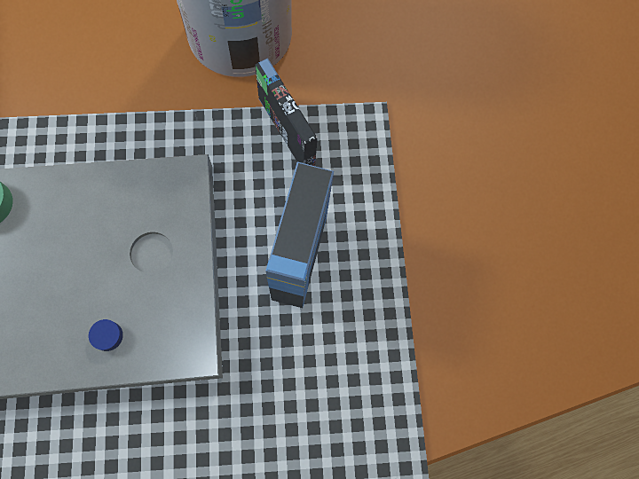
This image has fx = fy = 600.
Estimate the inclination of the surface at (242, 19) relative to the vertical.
About 0°.
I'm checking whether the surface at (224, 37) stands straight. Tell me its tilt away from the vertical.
About 0°.
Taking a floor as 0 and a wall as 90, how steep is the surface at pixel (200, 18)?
About 90°.
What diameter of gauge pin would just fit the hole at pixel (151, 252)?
About 0.9 in.
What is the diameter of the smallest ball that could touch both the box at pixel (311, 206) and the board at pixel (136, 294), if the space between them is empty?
About 1.1 in.
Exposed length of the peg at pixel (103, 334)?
About 0.3 in.
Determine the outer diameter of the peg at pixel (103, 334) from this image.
About 0.6 in.
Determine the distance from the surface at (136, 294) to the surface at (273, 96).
About 5.1 in.
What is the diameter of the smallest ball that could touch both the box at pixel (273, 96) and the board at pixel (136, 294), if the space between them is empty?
About 1.8 in.
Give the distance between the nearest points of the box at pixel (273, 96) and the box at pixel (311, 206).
About 1.0 in.
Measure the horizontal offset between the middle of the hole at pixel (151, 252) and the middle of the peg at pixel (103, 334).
About 1.9 in.
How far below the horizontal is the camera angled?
About 73°.
